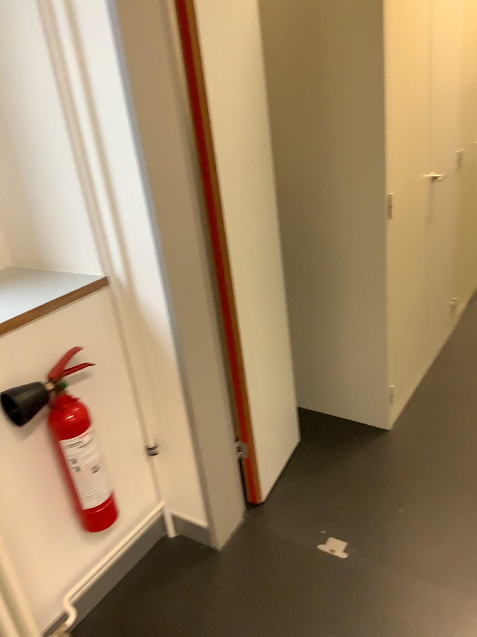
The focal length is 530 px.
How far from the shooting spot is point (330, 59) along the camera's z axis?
1796 millimetres

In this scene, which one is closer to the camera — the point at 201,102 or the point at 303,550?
the point at 201,102

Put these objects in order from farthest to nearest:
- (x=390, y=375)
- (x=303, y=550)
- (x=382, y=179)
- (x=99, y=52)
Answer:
(x=390, y=375) > (x=382, y=179) > (x=303, y=550) > (x=99, y=52)

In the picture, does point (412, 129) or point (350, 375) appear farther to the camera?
point (350, 375)

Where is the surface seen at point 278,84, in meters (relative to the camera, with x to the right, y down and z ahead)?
(0.15, -0.83, 1.93)

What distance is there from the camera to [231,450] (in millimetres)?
1832

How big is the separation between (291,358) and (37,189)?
1.29 m

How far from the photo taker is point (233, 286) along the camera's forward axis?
5.42ft

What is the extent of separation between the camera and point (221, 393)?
5.67 feet

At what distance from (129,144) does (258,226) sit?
59 centimetres

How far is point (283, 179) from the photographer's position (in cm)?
208

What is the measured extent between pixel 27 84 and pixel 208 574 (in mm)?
1542

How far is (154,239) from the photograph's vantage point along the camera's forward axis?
1.39m

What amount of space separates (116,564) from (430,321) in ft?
6.05

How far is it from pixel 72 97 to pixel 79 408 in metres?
0.80

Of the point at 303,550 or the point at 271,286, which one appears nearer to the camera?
the point at 303,550

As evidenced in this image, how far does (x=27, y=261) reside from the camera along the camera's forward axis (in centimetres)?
173

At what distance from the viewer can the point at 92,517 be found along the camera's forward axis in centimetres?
148

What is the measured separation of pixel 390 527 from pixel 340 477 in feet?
0.95

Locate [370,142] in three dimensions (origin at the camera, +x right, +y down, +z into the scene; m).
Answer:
(0.46, -0.59, 1.83)

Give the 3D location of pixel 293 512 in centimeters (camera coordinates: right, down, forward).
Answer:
(20, 72, 188)

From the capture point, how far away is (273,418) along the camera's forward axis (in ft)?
6.63

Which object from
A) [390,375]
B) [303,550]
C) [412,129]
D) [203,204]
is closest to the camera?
[203,204]
